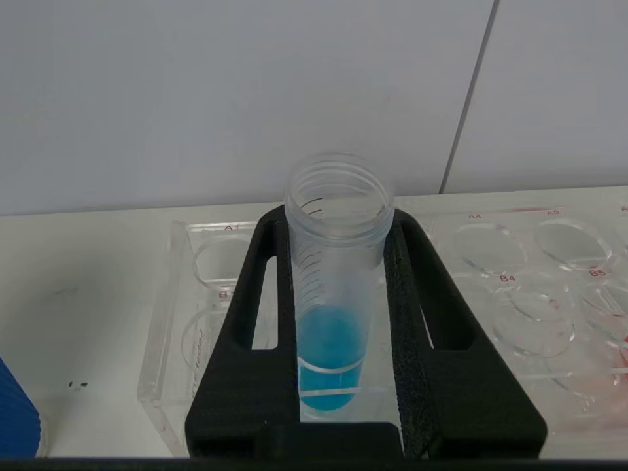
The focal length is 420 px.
measured distance the spot at pixel column 8, row 395 to the rack at column 174, row 328	3.4 inches
3D dist the spot at pixel column 10, row 334 to the spot at pixel column 125, row 299	2.6 inches
further back: the rack at column 174, row 328 or the spot at pixel column 8, row 395	The rack at column 174, row 328
the spot at pixel column 42, row 29 depth from viewpoint	8.6 inches
